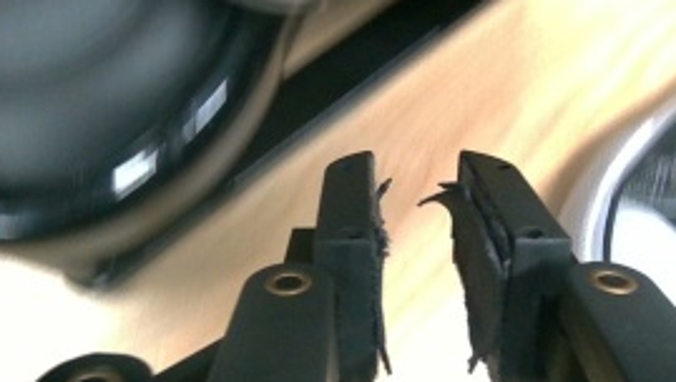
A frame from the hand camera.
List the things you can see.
Gripper fingers, wooden surface, shiny dark rounded object, black strip, pale-rimmed round object
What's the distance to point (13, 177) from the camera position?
13.1 cm
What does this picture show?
A black robot gripper with worn, torn finger pads is open above a light wooden surface, with a blurry shiny dark object and a pale-rimmed round object nearby.
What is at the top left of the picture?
A shiny, dark rounded object
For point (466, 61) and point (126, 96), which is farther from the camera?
point (466, 61)
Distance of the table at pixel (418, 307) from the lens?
23.2 cm
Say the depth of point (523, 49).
26.9 cm
